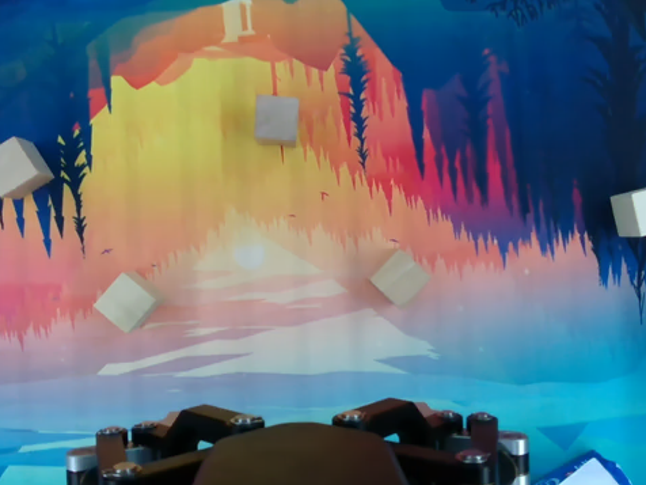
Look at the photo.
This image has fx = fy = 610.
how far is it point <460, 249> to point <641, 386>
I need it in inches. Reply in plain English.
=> Taking depth into account, point <460, 249> and point <641, 386> are 6.6 inches apart.
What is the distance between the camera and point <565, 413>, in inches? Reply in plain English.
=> The depth at point <565, 413> is 18.0 inches.
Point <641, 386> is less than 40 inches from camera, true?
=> Yes
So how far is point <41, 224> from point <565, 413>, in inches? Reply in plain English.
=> As the crow flies, point <41, 224> to point <565, 413> is 16.0 inches.
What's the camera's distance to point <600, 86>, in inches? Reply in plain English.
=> The distance from the camera to point <600, 86> is 18.0 inches.
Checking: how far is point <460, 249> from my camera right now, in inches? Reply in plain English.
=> Along the camera's viewing axis, point <460, 249> is 17.8 inches out.
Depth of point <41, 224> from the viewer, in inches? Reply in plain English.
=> Looking through the camera, point <41, 224> is about 17.2 inches away.
